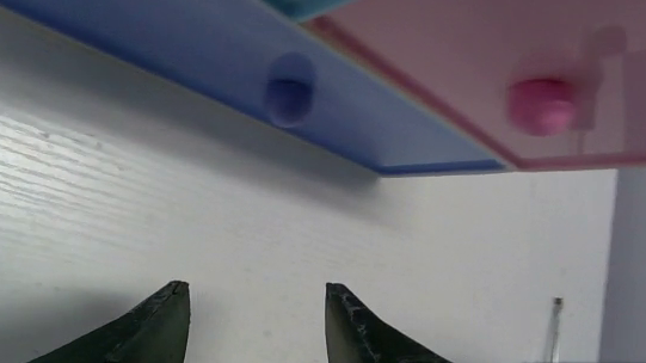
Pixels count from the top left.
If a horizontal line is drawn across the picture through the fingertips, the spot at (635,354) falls below it.
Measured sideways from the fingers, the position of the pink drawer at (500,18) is 0.063 m to the right.
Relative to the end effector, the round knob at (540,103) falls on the right.
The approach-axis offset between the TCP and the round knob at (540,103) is 0.042 m.
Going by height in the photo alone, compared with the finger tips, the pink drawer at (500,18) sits higher.
